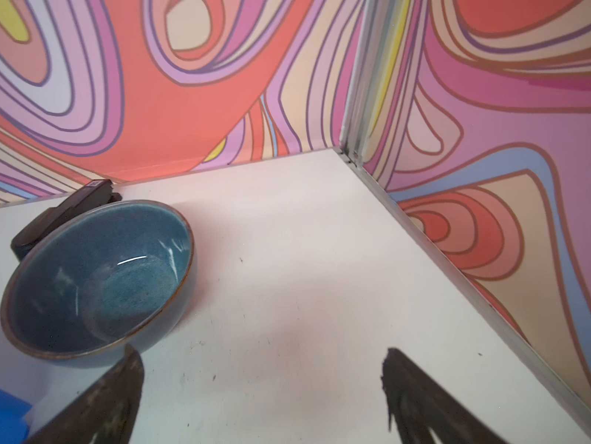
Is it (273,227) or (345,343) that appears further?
(273,227)

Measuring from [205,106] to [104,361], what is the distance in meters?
0.332

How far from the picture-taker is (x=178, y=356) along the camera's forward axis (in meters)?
0.202

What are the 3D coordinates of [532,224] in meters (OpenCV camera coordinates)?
(0.217, 0.002, 0.261)

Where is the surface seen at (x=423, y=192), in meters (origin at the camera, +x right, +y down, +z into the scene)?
(0.176, -0.039, 0.374)

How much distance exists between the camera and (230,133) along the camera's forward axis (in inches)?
15.94

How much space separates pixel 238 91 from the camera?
37.1cm

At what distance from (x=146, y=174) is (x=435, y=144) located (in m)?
0.432

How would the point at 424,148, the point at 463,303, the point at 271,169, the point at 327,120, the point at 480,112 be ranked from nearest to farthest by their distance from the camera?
the point at 463,303 < the point at 480,112 < the point at 424,148 < the point at 271,169 < the point at 327,120

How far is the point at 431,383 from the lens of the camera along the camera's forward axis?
0.264 ft

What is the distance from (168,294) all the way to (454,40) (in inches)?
15.39

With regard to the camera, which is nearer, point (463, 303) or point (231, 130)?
point (463, 303)

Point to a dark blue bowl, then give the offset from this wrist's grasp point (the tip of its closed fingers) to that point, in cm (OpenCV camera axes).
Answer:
(96, 280), offset (-19.1, 0.6, 13.7)

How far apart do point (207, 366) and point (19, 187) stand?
1.341 feet

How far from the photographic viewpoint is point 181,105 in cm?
35.3

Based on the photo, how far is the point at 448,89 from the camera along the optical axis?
31.0cm

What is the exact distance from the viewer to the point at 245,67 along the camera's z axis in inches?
14.00

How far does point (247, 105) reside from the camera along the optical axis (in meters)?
0.389
